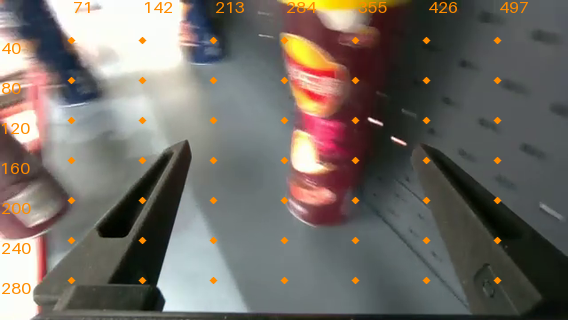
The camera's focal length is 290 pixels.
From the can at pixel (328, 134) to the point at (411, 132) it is 83 mm.
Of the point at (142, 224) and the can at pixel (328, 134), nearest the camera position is the point at (142, 224).
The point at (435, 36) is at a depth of 191 mm.
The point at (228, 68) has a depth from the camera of 497 mm.
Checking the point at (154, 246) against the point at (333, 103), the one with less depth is the point at (154, 246).
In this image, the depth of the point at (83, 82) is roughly 423 mm.
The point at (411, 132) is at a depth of 235 mm.
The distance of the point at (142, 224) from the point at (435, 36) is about 205 mm.
